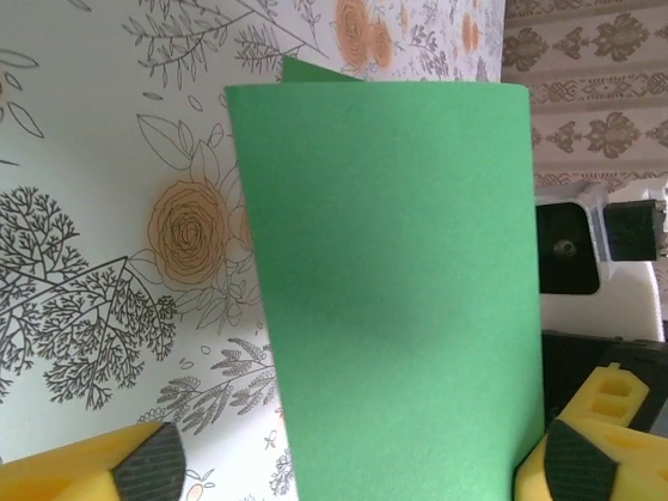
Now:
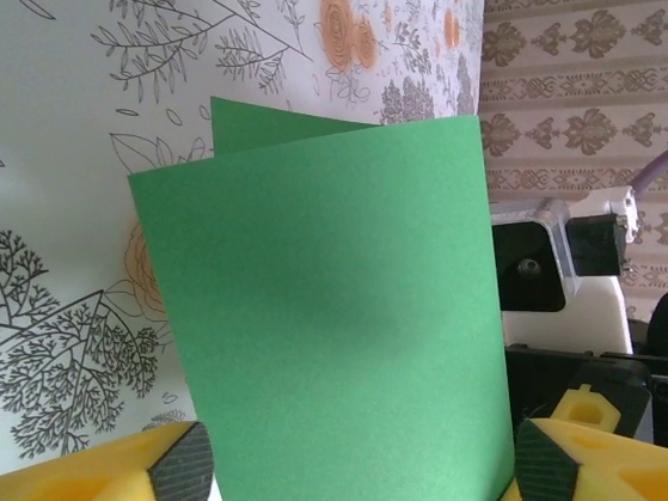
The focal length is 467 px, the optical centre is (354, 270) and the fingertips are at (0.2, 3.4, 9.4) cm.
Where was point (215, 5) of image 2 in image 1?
[235, 2]
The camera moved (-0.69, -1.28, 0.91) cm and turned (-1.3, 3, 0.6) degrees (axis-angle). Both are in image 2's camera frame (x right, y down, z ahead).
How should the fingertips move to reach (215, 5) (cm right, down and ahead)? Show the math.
Same point in image 1: (235, 2)
Lens distortion: small
With the camera's turn undone = (235, 2) rotated by (1.3, -3, -0.6) degrees = (204, -15)
Parallax in y = -15 - 5 = -20 px
Pixels from centre = -15 - 270 = -285 px
Depth = (focal length * move down - pixels from centre * move ahead) / parallax = (467 * (-1.28) - (-285) * 0.91) / (-20) = (-597.76 - (-259.35)) / (-20) = -338.41 / (-20) = 16.9 cm
Right of the camera = (x - centre x) * depth / focal length = (215 - 354) * 16.9 / 467 = -5.0 cm
Down from the camera = (y - centre y) * depth / focal length = (5 - 270) * 16.9 / 467 = -9.6 cm
From the fingertips = (right, down, depth) - fingertips = (-5.0, -9.6, 16.9) - (0.2, 3.4, 9.4) = (-5.2, -13.0, 7.5) cm
Between the fingers? no
